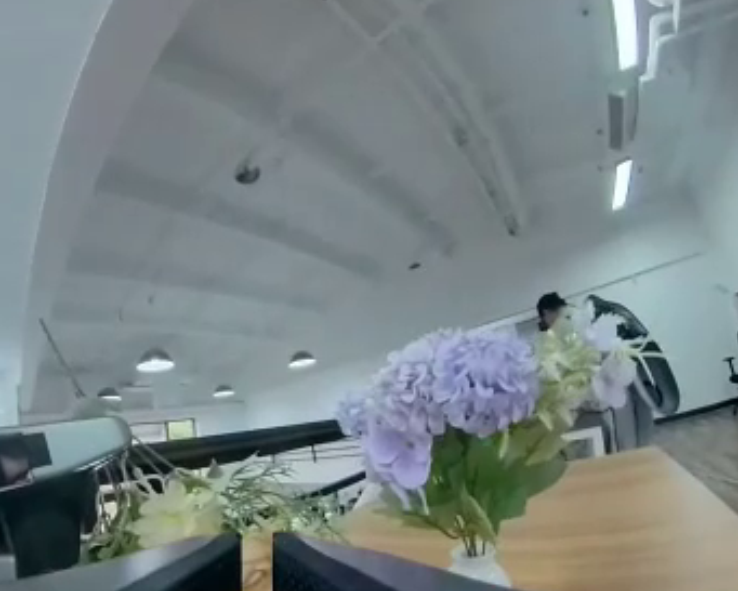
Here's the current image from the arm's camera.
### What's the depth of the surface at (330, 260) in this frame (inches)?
223.2 inches

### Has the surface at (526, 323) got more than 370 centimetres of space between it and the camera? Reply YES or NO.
YES

